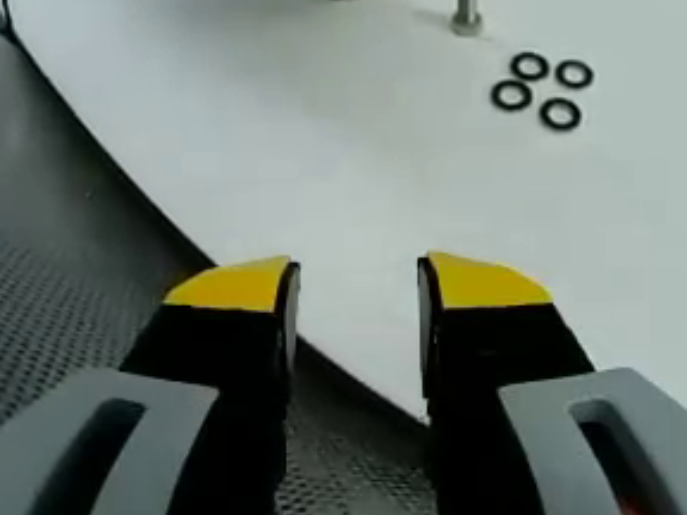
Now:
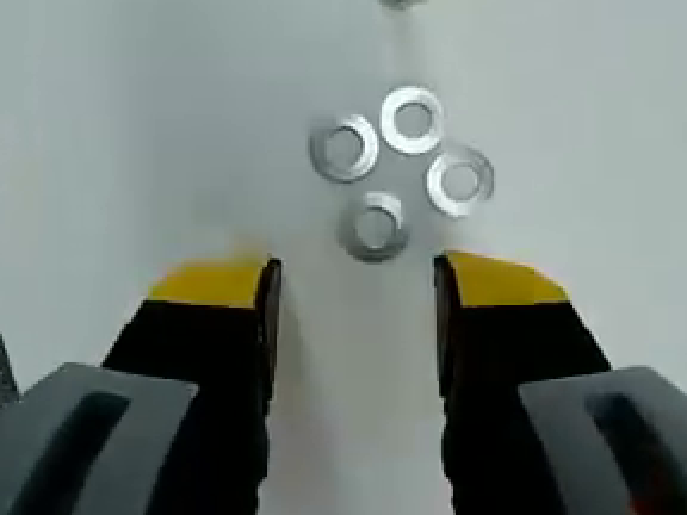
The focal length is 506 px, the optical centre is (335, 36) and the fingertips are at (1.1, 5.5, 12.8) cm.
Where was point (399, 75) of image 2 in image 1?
[509, 62]
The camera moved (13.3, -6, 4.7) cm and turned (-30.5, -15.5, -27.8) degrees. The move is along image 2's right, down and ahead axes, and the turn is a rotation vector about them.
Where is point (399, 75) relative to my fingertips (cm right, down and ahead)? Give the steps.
Match in image 1: (509, 62)
Lens distortion: small
Corrected for the turn = (509, 62) rotated by (30.5, 15.5, 27.8) degrees = (733, -92)
Disparity in x = 733 - 399 = 334 px
Pixels from centre = 733 - 335 = 398 px
Depth = (focal length * move right - pixels from centre * move ahead) / disparity = (506 * 13.3 - 398 * 4.7) / 334 = (6729.8 - 1870.6) / 334 = 4859.2 / 334 = 14.5 cm
Right of the camera = (x - centre x) * depth / focal length = (399 - 335) * 14.5 / 506 = 1.8 cm
Down from the camera = (y - centre y) * depth / focal length = (75 - 36) * 14.5 / 506 = 1.1 cm
From the fingertips = (right, down, depth) - fingertips = (1.8, 1.1, 14.5) - (1.1, 5.5, 12.8) = (0.7, -4.4, 1.7) cm
If I closed now, would that point be between the fingertips? no
